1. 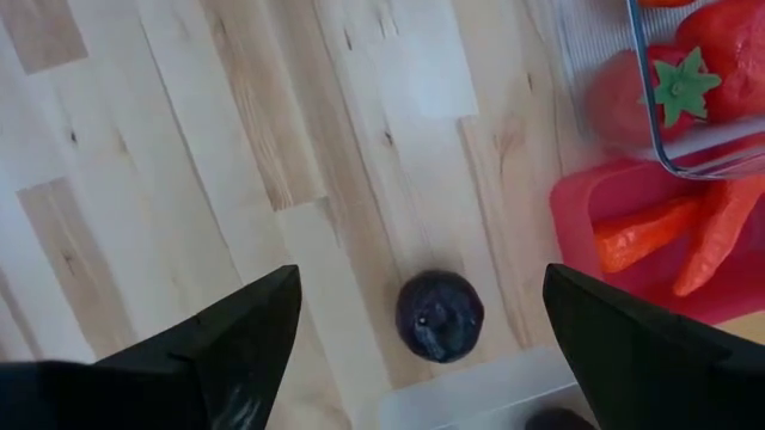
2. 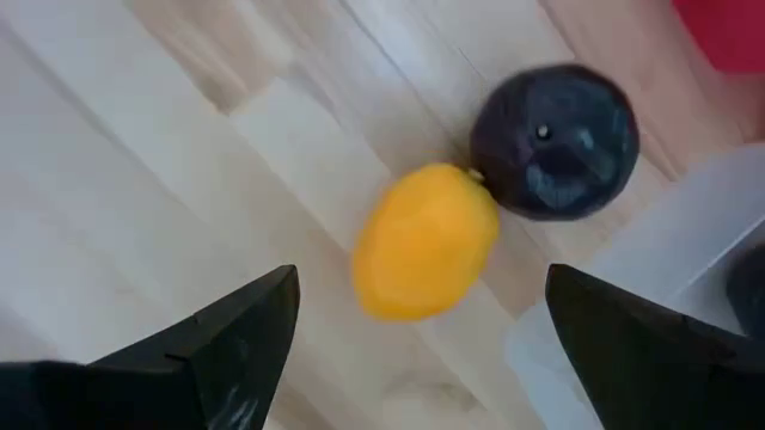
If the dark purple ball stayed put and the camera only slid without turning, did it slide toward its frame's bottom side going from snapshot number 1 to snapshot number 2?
yes
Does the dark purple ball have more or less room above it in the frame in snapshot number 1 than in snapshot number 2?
more
